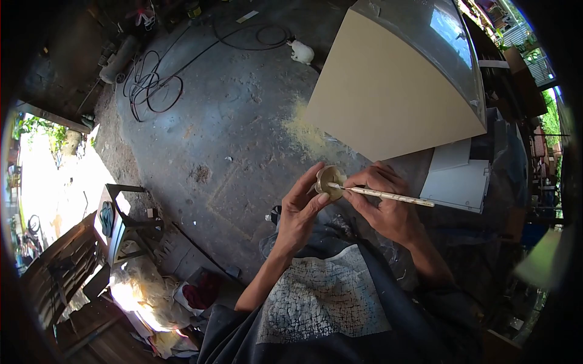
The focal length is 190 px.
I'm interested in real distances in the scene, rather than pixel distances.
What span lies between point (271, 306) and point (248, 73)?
1701 mm

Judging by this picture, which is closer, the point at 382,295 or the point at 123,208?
the point at 382,295

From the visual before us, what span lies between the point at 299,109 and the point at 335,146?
41.0 centimetres

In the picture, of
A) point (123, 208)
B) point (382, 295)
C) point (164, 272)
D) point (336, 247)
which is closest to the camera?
point (382, 295)

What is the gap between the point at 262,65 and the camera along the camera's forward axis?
1.42m

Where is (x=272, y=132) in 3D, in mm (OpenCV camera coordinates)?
(-147, -404, 1375)

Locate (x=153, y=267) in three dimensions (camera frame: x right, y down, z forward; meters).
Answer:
(-1.272, 0.760, 1.231)

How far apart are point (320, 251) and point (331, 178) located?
19.2 centimetres

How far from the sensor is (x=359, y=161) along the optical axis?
140.5 centimetres

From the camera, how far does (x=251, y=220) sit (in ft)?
4.37

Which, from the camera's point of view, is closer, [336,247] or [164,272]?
[336,247]

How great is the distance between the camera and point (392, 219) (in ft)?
0.70

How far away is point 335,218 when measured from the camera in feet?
1.86

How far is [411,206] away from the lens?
0.692 feet

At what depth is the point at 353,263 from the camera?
332 mm

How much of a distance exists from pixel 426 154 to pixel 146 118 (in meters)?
2.82

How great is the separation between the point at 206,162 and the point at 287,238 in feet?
4.13

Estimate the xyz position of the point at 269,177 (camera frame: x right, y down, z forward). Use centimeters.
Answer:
(-16.7, -5.5, 136.5)

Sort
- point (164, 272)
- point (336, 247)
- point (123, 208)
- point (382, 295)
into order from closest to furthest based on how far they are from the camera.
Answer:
point (382, 295) < point (336, 247) < point (164, 272) < point (123, 208)

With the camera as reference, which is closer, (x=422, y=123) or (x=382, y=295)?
(x=382, y=295)

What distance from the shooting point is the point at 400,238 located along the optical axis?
0.22m

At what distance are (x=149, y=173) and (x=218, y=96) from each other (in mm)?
909

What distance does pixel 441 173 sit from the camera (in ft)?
4.17
